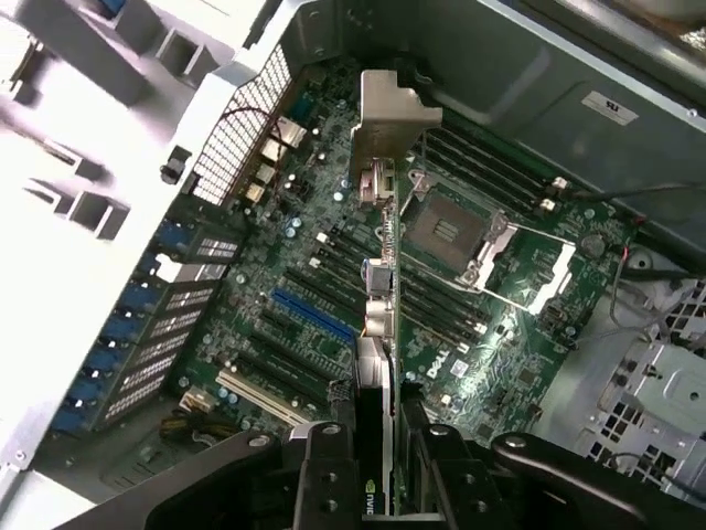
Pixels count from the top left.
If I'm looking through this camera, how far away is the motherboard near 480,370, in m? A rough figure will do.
Maybe 0.36 m.
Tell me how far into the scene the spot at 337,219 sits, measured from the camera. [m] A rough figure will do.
It's roughly 0.37 m from the lens.
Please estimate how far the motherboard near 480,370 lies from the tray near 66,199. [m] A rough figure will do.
Around 0.38 m.
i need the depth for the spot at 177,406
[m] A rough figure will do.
It's about 0.36 m away.
